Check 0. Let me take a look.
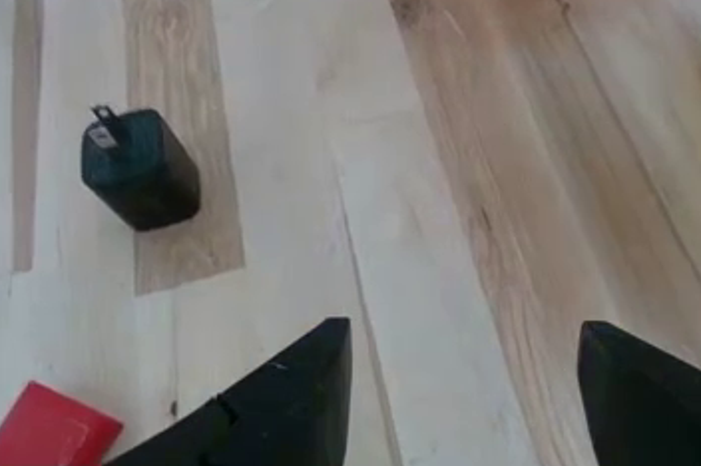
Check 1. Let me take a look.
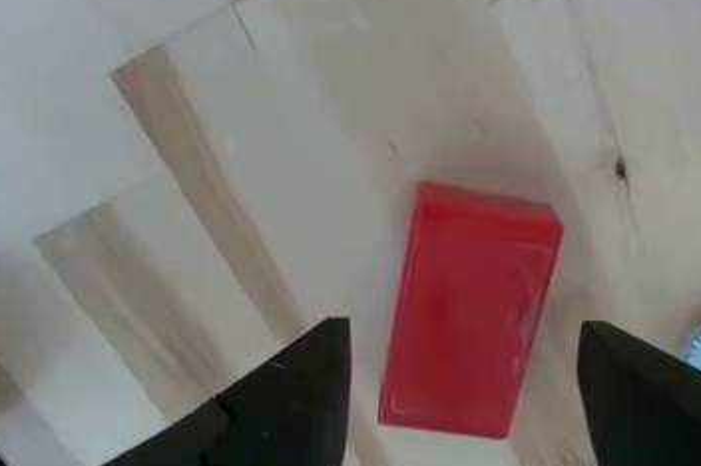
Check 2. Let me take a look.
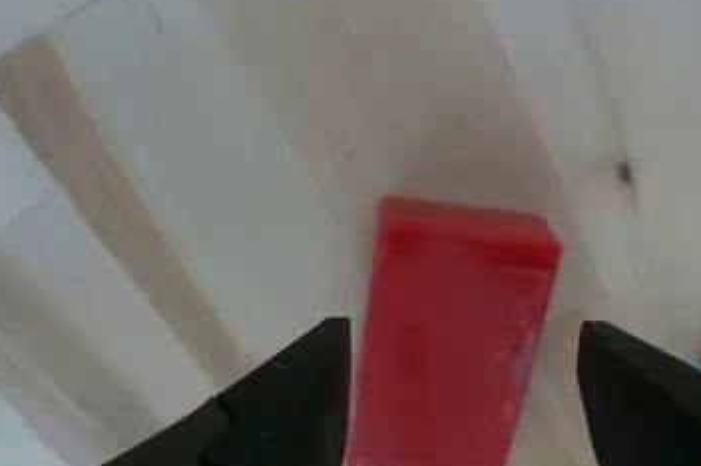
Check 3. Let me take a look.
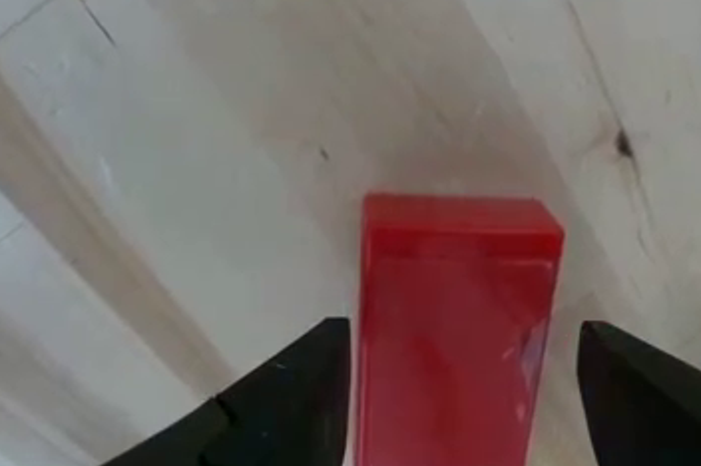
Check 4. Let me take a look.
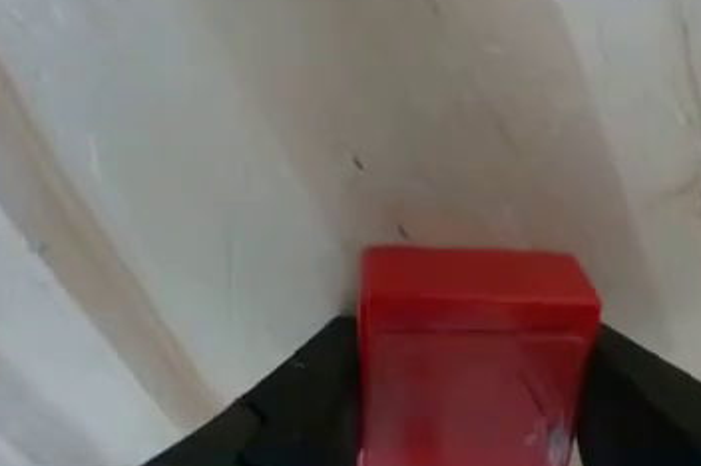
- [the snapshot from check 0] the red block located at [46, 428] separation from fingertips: 0.181 meters
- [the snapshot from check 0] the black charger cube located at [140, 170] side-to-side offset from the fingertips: 0.110 meters to the left
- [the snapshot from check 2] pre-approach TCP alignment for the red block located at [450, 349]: 0.002 meters to the left, 0.009 meters down
